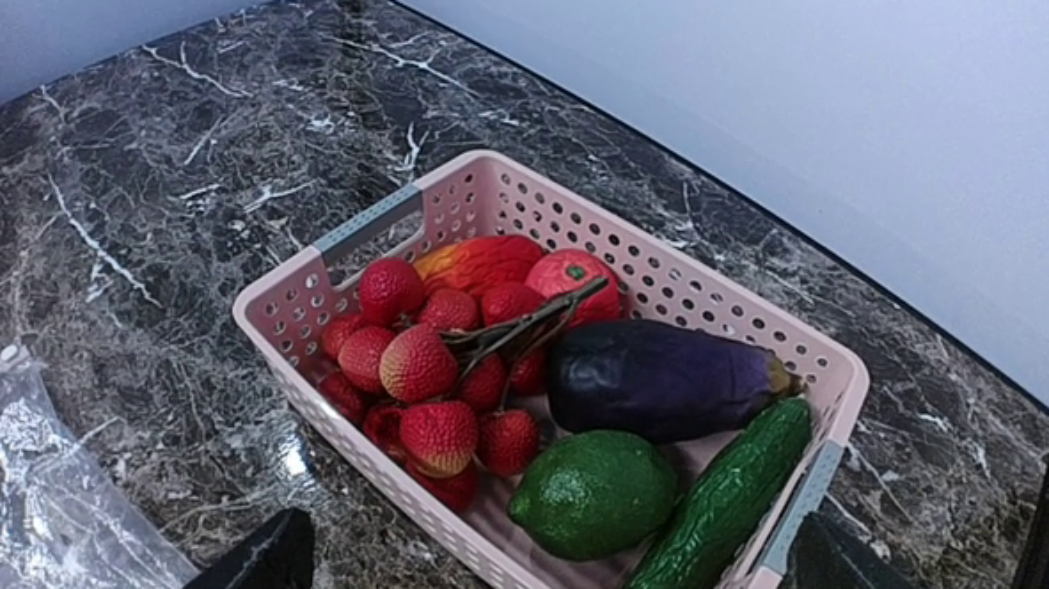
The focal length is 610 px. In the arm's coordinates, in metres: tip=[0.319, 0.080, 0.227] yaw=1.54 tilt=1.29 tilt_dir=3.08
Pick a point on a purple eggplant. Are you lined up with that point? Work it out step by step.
Purple eggplant: at (657, 376)
Where the gripper would land if it went straight down: below the picture
Gap right in the picture: about 0.070 m
Gap up in the picture: about 0.147 m
Picture right, in the arm's axes = (cos(yaw), sin(yaw)) = (cos(1.54), sin(1.54)) = (0.031, 1.000)
Picture up, in the arm's axes = (-sin(yaw), cos(yaw)) = (-1.000, 0.031)
Move = gap right * picture right + gap up * picture up = 0.070 * (0.031, 1.000) + 0.147 * (-1.000, 0.031) = (-0.145, 0.075) m
Goal = tip + move = (0.319, 0.080) + (-0.145, 0.075) = (0.174, 0.155) m
Length of the move = sqrt((-0.145)^2 + 0.075^2) = 0.163 m
Lined up (within 0.02 m)? 0.163 >= 0.02, so no
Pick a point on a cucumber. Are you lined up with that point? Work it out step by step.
Cucumber: at (710, 518)
Where the gripper would land if it went straight down: below the picture
Gap right in the picture: about 0.097 m
Gap up in the picture: about 0.076 m
Picture right, in the arm's axes = (cos(yaw), sin(yaw)) = (cos(1.54), sin(1.54)) = (0.031, 1.000)
Picture up, in the arm's axes = (-sin(yaw), cos(yaw)) = (-1.000, 0.031)
Move = gap right * picture right + gap up * picture up = 0.097 * (0.031, 1.000) + 0.076 * (-1.000, 0.031) = (-0.073, 0.099) m
Goal = tip + move = (0.319, 0.080) + (-0.073, 0.099) = (0.246, 0.179) m
Length of the move = sqrt((-0.073)^2 + 0.099^2) = 0.123 m
Lined up (within 0.02 m)? 0.123 >= 0.02, so no
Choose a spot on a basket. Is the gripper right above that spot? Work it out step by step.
Basket: at (284, 314)
Where the gripper would land if it went straight down: below the picture
Gap right in the picture: about -0.136 m
Gap up in the picture: about 0.177 m
Picture right, in the arm's axes = (cos(yaw), sin(yaw)) = (cos(1.54), sin(1.54)) = (0.031, 1.000)
Picture up, in the arm's axes = (-sin(yaw), cos(yaw)) = (-1.000, 0.031)
Move = gap right * picture right + gap up * picture up = -0.136 * (0.031, 1.000) + 0.177 * (-1.000, 0.031) = (-0.181, -0.131) m
Goal = tip + move = (0.319, 0.080) + (-0.181, -0.131) = (0.138, -0.051) m
Length of the move = sqrt((-0.181)^2 + (-0.131)^2) = 0.223 m
Lined up (within 0.02 m)? 0.223 >= 0.02, so no
